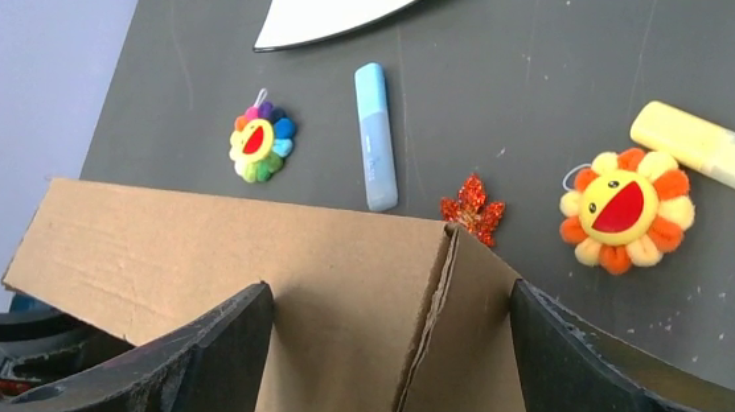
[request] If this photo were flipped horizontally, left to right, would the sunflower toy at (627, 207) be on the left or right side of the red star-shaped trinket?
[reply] Left
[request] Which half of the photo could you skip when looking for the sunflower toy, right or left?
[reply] Left
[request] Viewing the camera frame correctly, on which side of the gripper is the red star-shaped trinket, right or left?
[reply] Right
